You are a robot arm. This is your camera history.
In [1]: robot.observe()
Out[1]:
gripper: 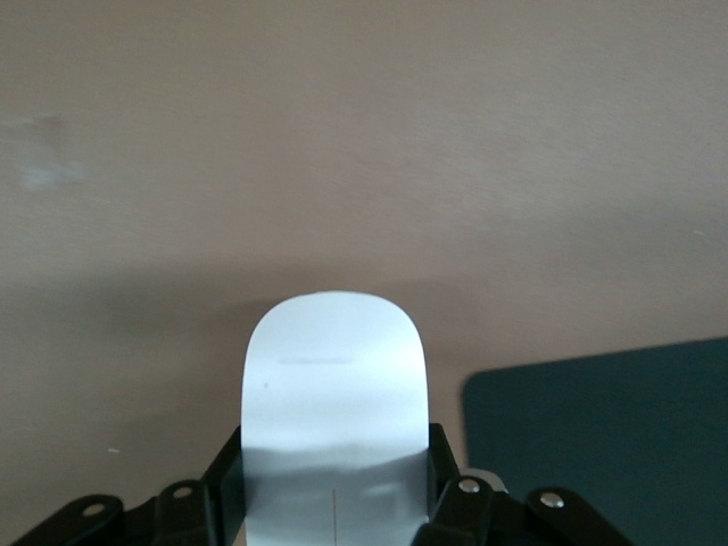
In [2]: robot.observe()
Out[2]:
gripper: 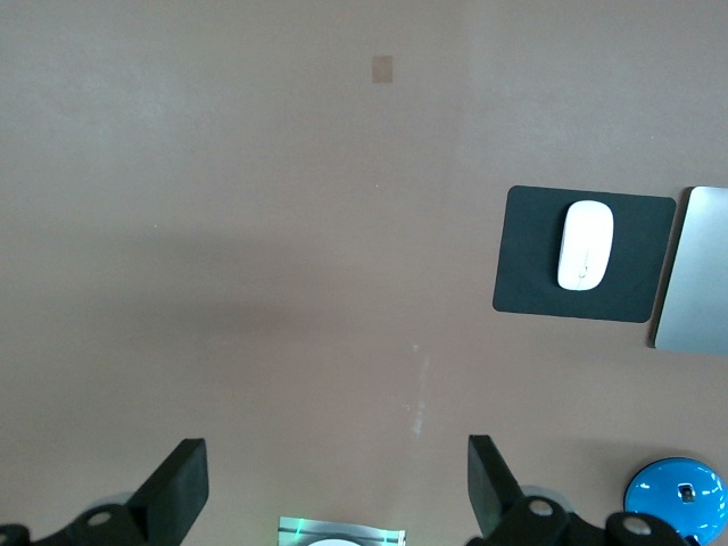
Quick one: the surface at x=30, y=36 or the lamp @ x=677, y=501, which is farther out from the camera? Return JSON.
{"answer": "lamp @ x=677, y=501"}
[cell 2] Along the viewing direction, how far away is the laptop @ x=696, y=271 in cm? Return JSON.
{"answer_cm": 55.0}
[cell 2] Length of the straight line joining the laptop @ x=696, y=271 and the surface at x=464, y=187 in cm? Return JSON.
{"answer_cm": 31.3}
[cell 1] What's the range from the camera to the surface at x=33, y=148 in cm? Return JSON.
{"answer_cm": 18.5}
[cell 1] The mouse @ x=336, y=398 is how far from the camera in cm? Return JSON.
{"answer_cm": 13.4}
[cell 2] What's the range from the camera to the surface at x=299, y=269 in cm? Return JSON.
{"answer_cm": 57.5}
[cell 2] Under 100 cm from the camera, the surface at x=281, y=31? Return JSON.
{"answer": true}
